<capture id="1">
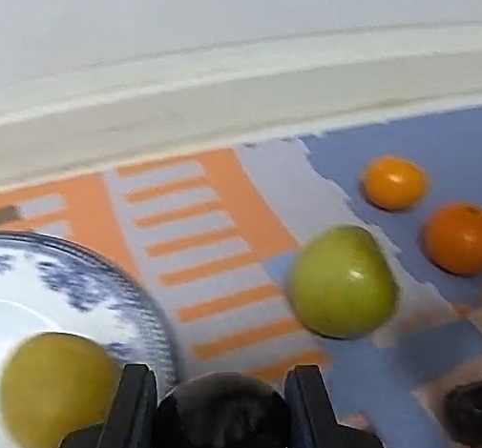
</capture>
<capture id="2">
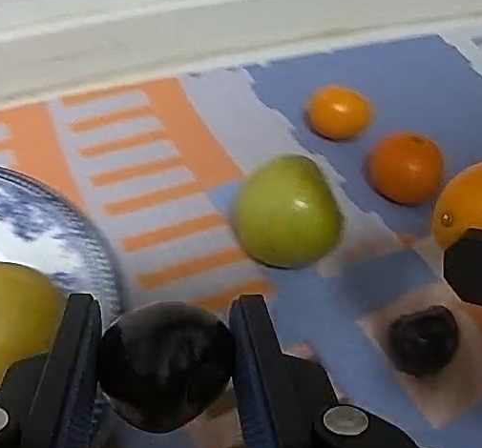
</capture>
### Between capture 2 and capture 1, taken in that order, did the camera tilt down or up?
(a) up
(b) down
(a)

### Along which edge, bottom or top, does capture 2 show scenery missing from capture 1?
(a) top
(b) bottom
(b)

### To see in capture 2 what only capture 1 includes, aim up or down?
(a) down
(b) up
(b)

